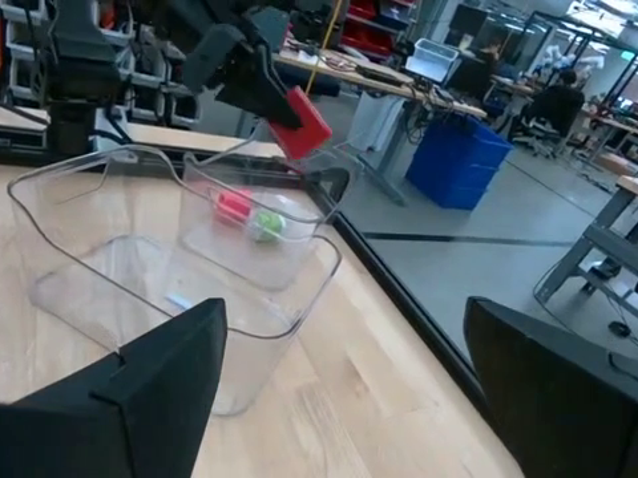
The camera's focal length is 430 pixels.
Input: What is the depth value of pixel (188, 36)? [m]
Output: 0.366 m.
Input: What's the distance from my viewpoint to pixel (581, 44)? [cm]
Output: 480.0 cm.
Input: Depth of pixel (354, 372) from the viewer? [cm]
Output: 43.3 cm.
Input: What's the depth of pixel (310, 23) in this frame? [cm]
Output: 273.9 cm.
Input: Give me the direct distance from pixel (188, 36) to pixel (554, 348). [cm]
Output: 38.2 cm.
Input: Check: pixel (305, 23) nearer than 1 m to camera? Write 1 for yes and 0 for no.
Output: 0
